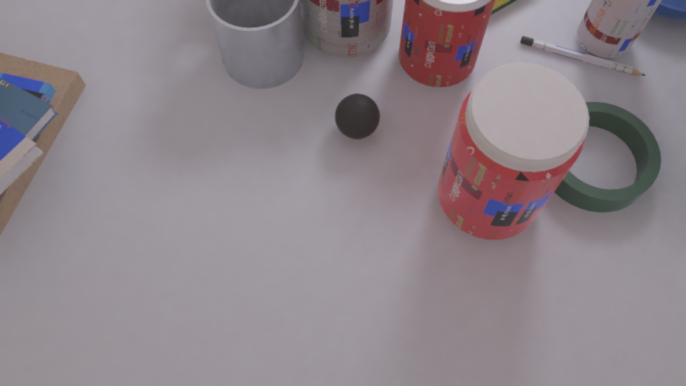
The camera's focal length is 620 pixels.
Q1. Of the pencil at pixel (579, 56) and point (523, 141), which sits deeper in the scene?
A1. pencil at pixel (579, 56)

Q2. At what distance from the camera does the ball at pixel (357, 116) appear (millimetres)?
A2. 524

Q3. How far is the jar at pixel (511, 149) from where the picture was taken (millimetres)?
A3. 400

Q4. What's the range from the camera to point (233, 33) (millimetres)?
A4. 514

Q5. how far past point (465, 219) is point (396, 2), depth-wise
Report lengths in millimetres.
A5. 133

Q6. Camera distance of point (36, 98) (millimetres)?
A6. 521

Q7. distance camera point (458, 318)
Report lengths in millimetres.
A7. 486

